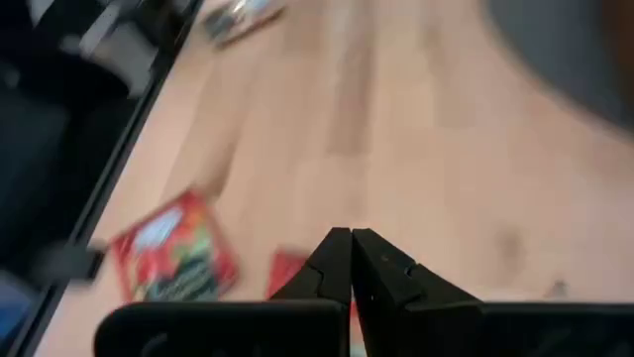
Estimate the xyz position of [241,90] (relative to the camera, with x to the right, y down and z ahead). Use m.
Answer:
(-0.062, -0.072, 0.260)

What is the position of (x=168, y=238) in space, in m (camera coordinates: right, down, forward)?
(-0.093, 0.036, 0.201)

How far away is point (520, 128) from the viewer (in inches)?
7.36

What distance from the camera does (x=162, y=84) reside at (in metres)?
0.289

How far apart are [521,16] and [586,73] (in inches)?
2.57

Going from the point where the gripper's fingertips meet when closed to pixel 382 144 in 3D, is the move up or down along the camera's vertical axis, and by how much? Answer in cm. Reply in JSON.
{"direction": "up", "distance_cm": 4.1}

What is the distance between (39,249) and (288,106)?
0.663 ft

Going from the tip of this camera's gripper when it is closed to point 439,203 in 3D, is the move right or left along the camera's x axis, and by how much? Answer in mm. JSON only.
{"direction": "right", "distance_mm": 55}

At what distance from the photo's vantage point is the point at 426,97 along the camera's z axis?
214 mm

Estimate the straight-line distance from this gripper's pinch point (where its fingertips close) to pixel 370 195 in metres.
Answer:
0.082

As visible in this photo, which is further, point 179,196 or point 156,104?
point 156,104

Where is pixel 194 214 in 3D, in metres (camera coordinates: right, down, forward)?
(-0.079, 0.022, 0.206)

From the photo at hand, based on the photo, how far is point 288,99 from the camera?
0.242 meters

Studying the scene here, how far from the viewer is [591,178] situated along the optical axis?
6.45 inches

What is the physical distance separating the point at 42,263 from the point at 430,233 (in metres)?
0.250

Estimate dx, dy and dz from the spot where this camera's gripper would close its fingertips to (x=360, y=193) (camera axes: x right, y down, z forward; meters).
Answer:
(0.014, -0.010, 0.082)

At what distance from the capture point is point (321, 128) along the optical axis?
0.222 metres

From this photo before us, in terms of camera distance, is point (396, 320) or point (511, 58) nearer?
point (396, 320)

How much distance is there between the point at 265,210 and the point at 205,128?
93 millimetres

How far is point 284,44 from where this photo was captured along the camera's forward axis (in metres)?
0.276

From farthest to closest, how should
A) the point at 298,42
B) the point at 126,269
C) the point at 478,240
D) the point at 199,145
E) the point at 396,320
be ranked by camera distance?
the point at 298,42 → the point at 199,145 → the point at 126,269 → the point at 478,240 → the point at 396,320

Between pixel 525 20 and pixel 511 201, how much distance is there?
144 mm

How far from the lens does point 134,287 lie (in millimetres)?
191

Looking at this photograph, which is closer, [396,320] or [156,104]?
[396,320]

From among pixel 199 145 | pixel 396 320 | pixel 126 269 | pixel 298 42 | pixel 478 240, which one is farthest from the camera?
pixel 298 42

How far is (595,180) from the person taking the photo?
16.3 cm

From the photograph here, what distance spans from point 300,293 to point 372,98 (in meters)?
0.184
